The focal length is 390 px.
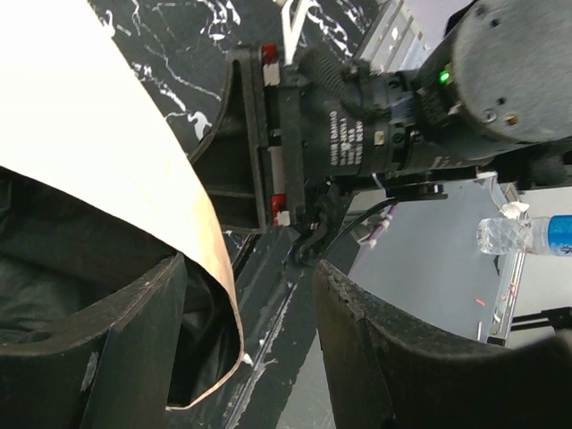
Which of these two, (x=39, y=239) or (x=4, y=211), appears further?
(x=39, y=239)

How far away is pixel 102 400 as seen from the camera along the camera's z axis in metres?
0.066

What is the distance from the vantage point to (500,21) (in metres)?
0.136

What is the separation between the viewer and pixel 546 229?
2.012ft

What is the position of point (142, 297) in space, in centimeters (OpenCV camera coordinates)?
(-3.7, 2.1, 9.7)

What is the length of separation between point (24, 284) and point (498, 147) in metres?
0.271

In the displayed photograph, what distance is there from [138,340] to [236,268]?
263 mm

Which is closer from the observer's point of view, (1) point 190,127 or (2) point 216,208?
(2) point 216,208

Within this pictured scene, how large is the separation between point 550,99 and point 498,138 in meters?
0.019

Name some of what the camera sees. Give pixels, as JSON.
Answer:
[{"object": "water bottle", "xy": [550, 234]}]

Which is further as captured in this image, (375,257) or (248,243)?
(375,257)

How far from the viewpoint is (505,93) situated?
13.8 centimetres

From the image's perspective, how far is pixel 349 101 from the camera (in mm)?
201

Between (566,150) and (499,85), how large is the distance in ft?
0.318

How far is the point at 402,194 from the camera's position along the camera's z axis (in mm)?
366

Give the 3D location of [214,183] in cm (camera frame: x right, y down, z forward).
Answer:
(-4.3, -1.8, 22.7)

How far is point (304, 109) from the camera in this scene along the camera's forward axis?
7.94 inches

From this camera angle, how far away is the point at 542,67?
0.136 m
